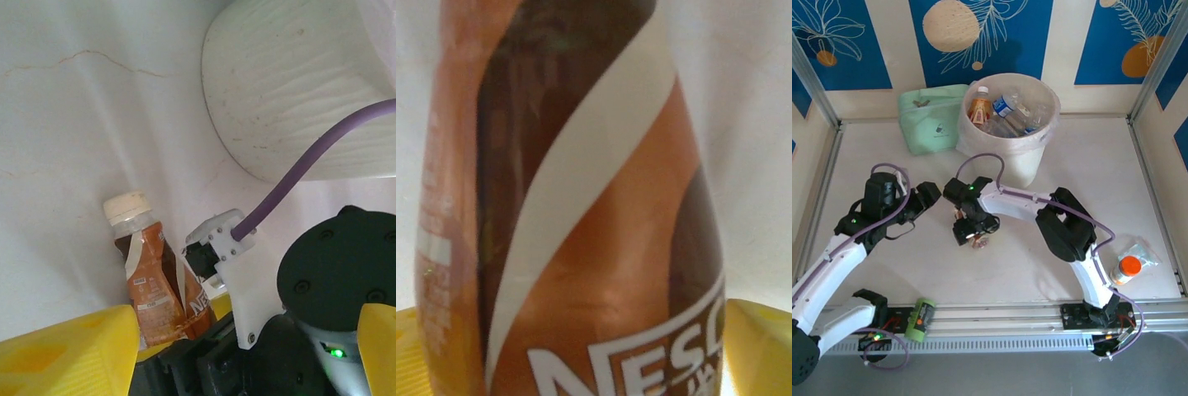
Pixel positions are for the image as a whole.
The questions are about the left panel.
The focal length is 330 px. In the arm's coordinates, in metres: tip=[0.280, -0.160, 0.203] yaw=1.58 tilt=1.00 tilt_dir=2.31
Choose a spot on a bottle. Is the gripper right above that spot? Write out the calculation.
Bottle: pixel (146, 283)
Where the gripper would land: (32, 281)
Gap right in the image: about 0.058 m
Gap up in the image: about -0.004 m
Image right, in the arm's axes = (cos(yaw), sin(yaw)) = (cos(1.58), sin(1.58)) = (-0.009, 1.000)
Image up, in the arm's axes = (-sin(yaw), cos(yaw)) = (-1.000, -0.009)
Move = gap right * image right + gap up * image up = 0.058 * (-0.009, 1.000) + (-0.004) * (-1.000, -0.009) = (0.003, 0.058) m
New position = tip + move = (0.280, -0.160) + (0.003, 0.058) = (0.283, -0.102) m
Length of the move = sqrt(0.003^2 + 0.058^2) = 0.058 m
Lined up (within 0.02 m)? 0.058 >= 0.02, so no
